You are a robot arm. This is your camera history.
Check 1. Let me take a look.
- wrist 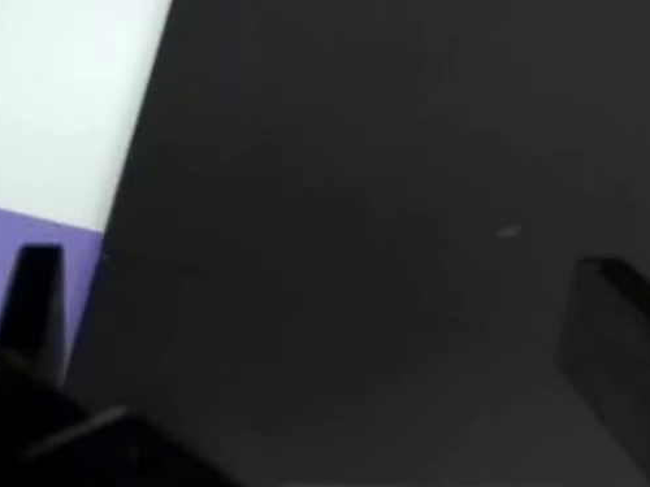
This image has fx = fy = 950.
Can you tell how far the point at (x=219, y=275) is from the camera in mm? 762
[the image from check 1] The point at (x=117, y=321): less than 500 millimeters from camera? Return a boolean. False
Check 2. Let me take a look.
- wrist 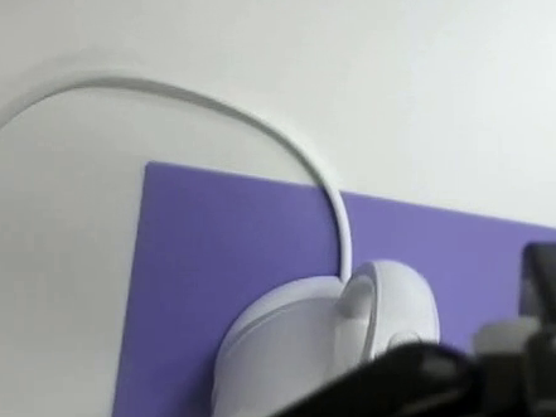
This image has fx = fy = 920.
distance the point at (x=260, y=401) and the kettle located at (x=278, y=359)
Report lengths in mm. 31
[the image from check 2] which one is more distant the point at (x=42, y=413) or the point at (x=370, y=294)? point at (x=42, y=413)
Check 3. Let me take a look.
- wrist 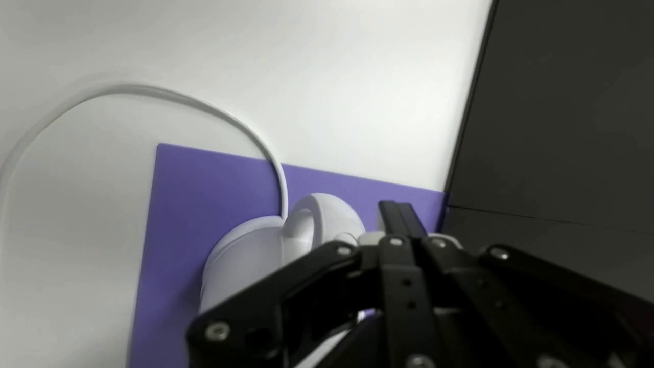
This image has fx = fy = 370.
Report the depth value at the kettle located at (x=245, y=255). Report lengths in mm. 303
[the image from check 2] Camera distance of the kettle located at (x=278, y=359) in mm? 476
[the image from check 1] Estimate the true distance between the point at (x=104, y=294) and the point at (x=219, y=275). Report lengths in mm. 92
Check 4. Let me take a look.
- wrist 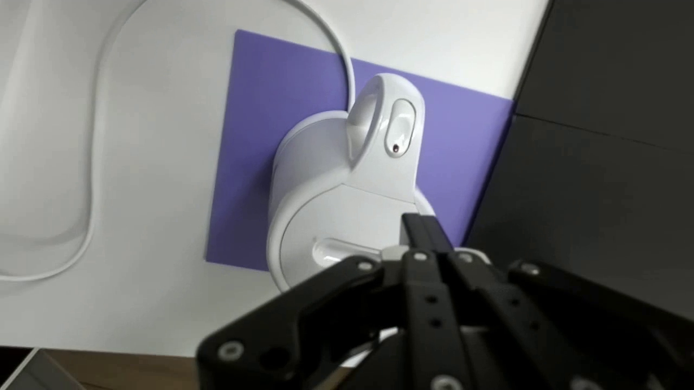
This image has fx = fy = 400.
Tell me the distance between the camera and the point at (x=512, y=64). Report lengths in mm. 410
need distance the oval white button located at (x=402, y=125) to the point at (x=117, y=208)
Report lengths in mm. 337
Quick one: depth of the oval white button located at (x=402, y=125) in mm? 250
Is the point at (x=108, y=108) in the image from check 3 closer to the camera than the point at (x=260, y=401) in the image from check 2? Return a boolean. True
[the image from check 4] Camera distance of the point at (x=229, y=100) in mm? 395
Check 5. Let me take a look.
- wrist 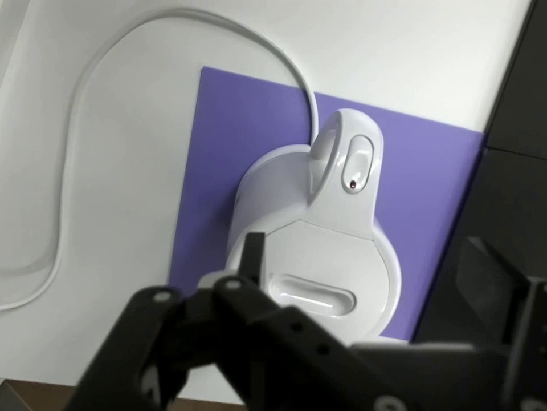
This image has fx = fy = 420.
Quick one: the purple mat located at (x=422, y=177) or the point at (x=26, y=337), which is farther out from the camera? point at (x=26, y=337)
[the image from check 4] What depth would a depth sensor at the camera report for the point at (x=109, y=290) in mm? 465
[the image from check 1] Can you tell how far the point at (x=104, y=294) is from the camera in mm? 737
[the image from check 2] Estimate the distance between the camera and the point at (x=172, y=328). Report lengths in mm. 565
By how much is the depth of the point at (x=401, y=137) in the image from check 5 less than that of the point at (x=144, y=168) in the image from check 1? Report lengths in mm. 287
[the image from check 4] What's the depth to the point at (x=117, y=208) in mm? 427
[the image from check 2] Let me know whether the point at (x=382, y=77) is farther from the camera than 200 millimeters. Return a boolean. True
